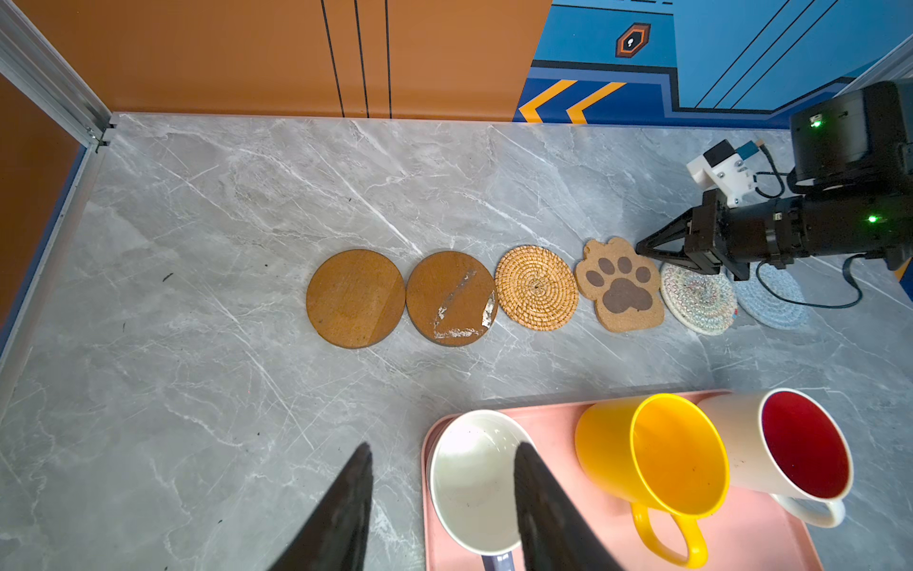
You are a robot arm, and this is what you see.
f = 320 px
Q1. Depth to the red-lined mug at pixel column 787, row 450, please.
A1. 314 mm

Q2. How far apart are the fingertips and the paw at pixel column 616, row 276?
A2. 395 mm

Q3. Estimate the left/right move needed to align the gripper with the red-lined mug at pixel column 787, row 450.
A3. right: 339 mm

